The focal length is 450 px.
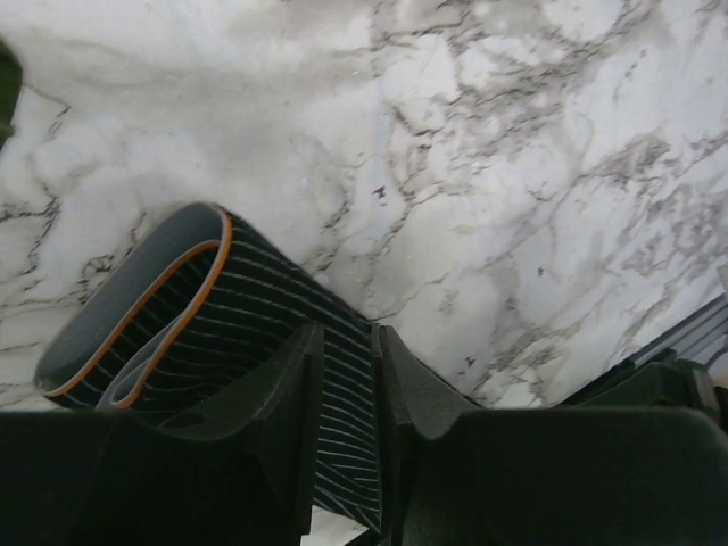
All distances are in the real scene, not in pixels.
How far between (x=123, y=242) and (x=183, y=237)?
1.9 centimetres

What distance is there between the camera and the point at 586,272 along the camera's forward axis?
0.339 metres

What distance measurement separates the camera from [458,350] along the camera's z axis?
27.3 cm

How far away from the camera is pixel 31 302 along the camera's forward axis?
0.134 meters

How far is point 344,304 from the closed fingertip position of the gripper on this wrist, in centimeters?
5.1

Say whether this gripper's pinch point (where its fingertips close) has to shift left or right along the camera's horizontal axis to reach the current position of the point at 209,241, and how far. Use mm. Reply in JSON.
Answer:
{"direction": "left", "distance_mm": 44}

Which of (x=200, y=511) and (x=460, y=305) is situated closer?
(x=200, y=511)

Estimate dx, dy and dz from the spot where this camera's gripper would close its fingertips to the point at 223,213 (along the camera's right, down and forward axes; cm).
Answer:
(-4.1, -4.0, -0.2)

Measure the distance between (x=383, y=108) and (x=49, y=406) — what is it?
0.164 m

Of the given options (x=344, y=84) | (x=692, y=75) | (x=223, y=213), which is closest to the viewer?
(x=223, y=213)

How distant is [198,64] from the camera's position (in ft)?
0.459

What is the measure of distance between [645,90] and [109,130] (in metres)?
0.332

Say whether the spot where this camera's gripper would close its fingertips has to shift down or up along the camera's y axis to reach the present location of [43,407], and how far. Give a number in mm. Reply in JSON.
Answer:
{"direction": "down", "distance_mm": 24}

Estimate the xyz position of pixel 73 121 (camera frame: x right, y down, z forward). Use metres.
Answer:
(-0.084, -0.045, 0.126)

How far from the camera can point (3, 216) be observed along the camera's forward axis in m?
0.123

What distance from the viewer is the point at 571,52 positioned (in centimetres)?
24.6

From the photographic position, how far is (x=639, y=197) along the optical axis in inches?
13.87

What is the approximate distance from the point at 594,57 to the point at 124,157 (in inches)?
10.20

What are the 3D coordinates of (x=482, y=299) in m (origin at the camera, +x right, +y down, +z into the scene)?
(0.070, 0.013, 0.270)

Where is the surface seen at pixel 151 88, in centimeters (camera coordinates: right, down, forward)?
(-6.6, -5.8, 13.4)

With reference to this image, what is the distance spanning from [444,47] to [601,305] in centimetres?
27.2

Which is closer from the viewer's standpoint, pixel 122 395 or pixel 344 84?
pixel 122 395

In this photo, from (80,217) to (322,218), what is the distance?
0.281 ft

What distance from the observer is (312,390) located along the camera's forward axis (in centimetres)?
11.9

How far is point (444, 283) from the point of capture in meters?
0.244

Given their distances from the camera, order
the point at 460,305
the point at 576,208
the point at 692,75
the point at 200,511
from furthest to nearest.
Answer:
the point at 692,75, the point at 576,208, the point at 460,305, the point at 200,511

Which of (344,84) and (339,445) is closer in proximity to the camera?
(344,84)
